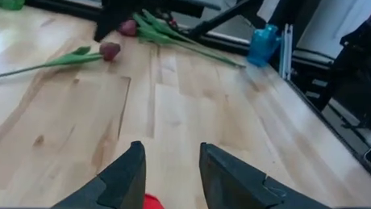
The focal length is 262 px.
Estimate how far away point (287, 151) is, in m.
0.378
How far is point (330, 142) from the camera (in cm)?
43.4
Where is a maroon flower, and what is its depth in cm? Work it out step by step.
Pixel: (110, 51)
Endpoints: (99, 51), (119, 51)
Apparent size = 119 - 99 = 20 px
Physical size ≈ 3.8 cm
Distance from the camera = focal length * physical size / apparent size = 262 * 3.8 / 20 = 49.8 cm
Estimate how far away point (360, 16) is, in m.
3.476
